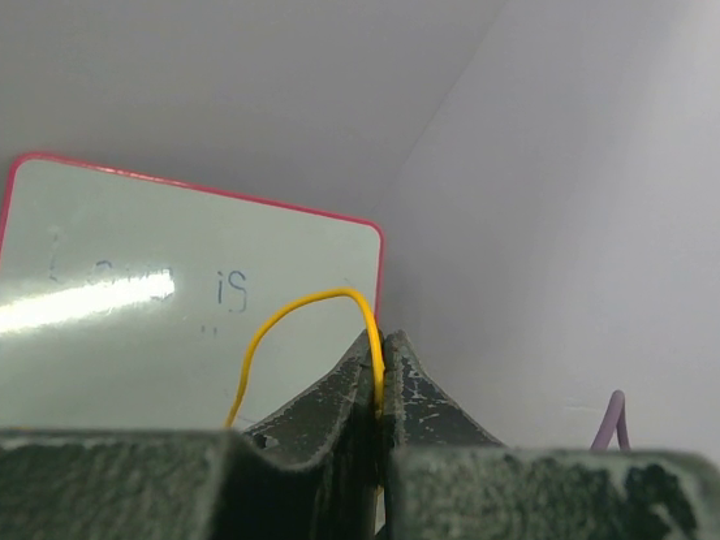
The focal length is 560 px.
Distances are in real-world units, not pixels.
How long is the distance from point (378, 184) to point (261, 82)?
306mm

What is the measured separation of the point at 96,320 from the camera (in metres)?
0.599

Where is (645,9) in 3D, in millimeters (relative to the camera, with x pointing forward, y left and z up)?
(630, -335, 306)

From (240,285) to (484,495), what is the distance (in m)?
0.651

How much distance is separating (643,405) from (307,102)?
0.569m

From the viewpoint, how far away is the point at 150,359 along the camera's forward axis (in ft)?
2.026

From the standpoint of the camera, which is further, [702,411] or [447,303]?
[447,303]

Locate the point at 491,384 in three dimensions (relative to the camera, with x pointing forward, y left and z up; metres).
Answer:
(0.831, -0.199, -0.173)

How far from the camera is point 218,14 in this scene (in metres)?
0.583

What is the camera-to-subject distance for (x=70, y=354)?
58.6 cm

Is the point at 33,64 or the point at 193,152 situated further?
the point at 193,152

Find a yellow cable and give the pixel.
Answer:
(307, 299)

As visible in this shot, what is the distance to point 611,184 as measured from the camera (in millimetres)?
676

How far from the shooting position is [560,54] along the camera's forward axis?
0.710 m

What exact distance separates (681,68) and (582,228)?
0.216 m

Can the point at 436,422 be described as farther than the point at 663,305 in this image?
No

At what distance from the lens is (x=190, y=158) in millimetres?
694

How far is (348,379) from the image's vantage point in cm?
10.6
